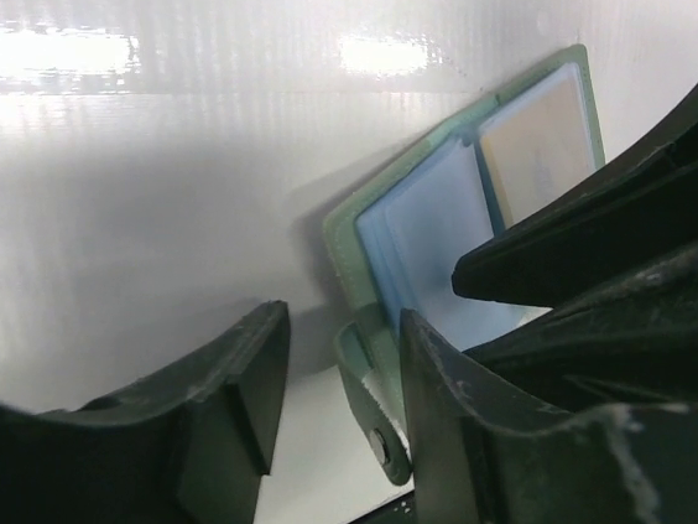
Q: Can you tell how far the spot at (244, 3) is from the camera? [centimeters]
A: I'd say 13.8 centimetres.
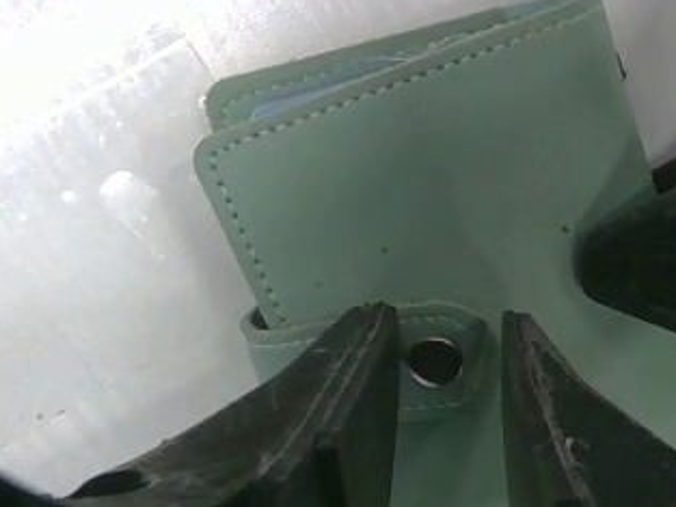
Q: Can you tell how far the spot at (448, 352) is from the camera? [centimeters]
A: I'd say 15.3 centimetres.
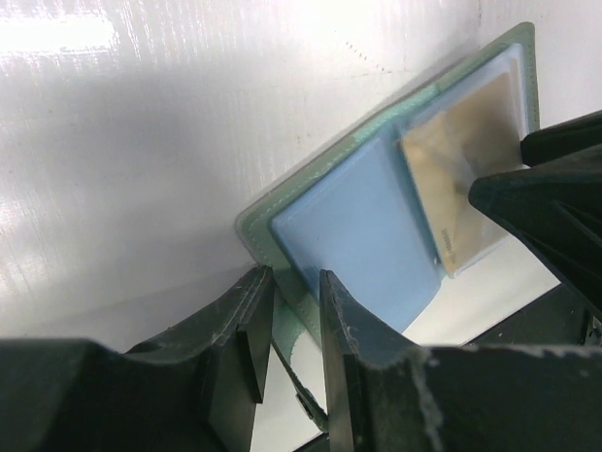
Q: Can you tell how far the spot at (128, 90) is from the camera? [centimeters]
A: I'd say 11.2 centimetres.
